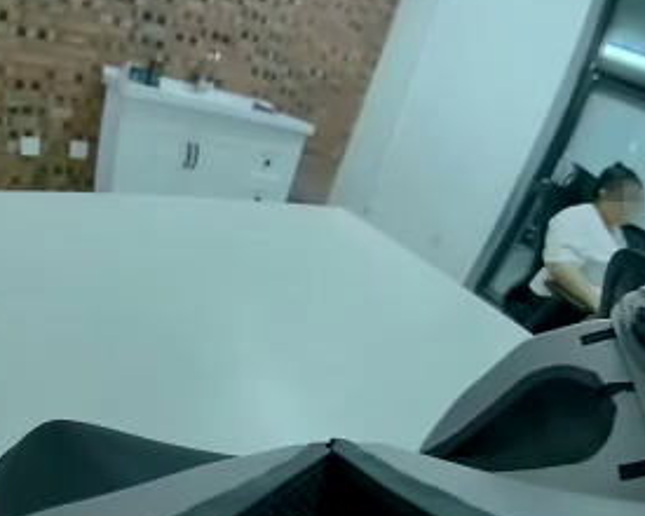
Operator: How far from the camera would you say pixel <477, 167> is? Measure in m.
Robot: Maybe 2.16 m.
Operator: For this photo, is pixel <179, 409> or pixel <338, 158> closer to the camera?
Robot: Pixel <179, 409>, by the look of it.
Operator: In this picture, how far from the camera is pixel <252, 83>? Measure in m.
Robot: Somewhere near 2.12 m.
